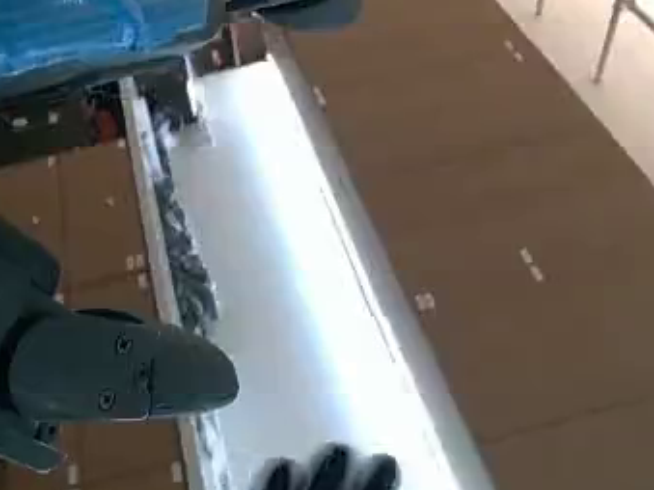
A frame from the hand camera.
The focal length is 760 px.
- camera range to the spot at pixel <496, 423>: 163.1 centimeters
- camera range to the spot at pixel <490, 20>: 255.7 centimeters
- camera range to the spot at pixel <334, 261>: 228.1 centimeters
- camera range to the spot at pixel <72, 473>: 162.4 centimeters
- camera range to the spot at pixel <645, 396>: 163.7 centimeters
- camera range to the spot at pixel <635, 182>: 202.3 centimeters
